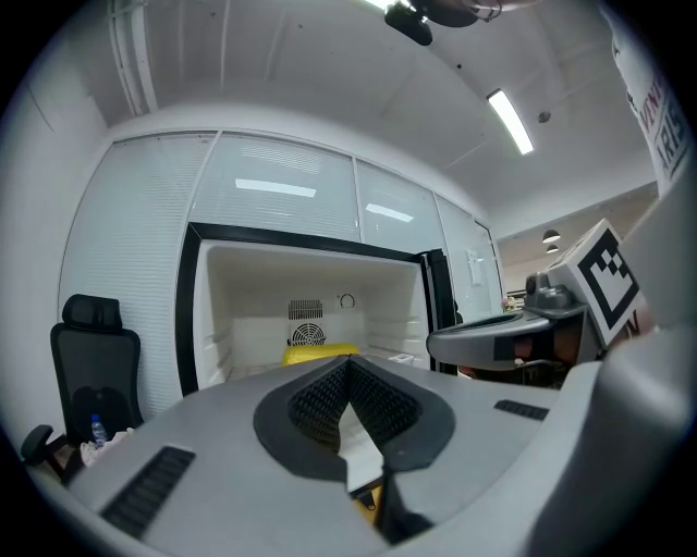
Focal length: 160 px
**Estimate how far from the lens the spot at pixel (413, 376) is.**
7 centimeters

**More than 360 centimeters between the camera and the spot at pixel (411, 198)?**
no

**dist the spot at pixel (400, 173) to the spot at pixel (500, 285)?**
279 centimeters

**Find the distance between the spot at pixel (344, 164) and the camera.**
121 centimeters

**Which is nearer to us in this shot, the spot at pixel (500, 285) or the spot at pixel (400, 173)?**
the spot at pixel (400, 173)

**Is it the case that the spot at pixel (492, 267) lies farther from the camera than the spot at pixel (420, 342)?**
yes

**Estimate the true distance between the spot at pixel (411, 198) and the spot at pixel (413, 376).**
176 centimeters

